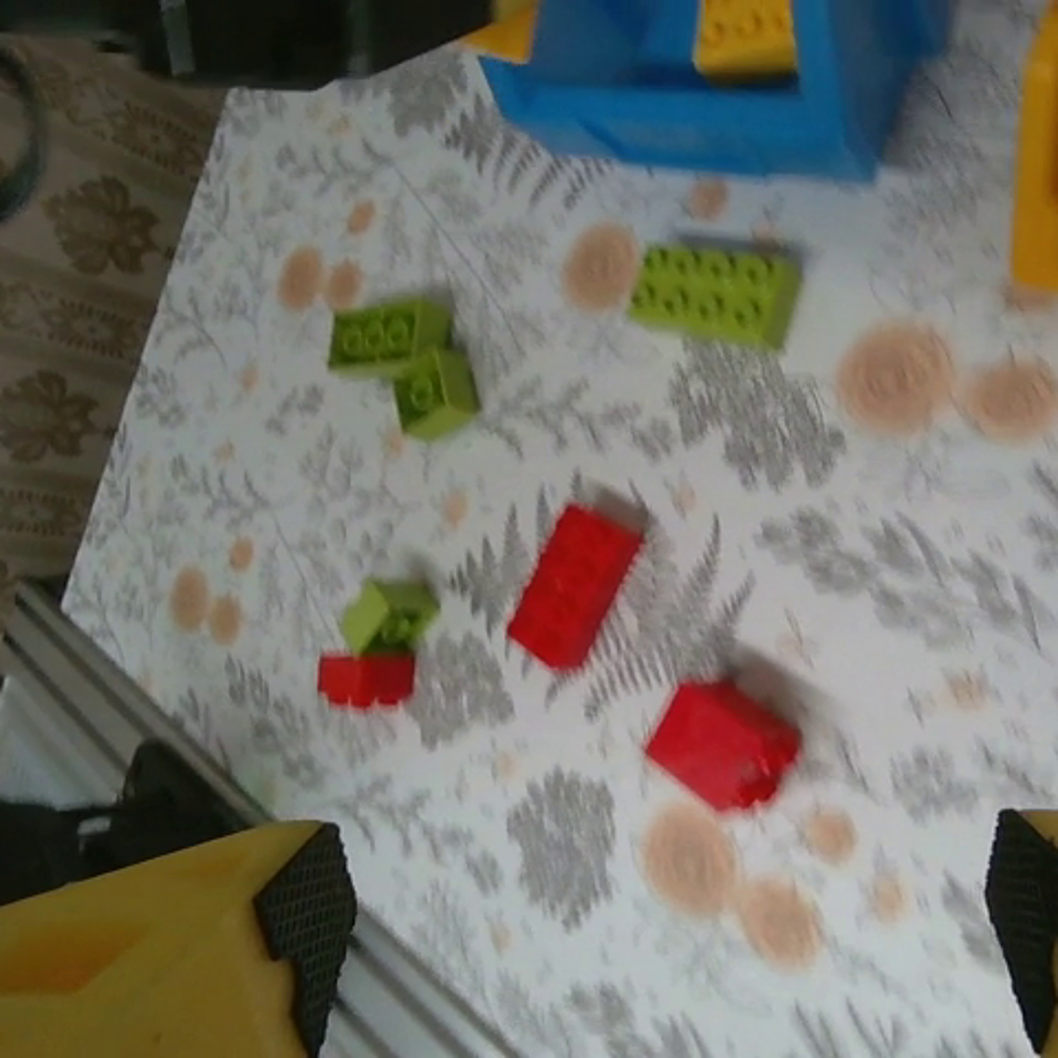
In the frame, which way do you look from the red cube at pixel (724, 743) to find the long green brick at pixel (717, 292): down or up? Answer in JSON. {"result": "up"}
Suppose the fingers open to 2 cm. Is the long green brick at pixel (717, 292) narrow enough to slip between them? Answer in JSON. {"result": false}
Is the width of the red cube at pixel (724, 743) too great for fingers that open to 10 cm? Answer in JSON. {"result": false}
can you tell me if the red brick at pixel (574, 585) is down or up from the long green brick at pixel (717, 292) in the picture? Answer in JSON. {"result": "down"}
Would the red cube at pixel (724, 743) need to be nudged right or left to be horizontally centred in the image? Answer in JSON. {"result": "left"}
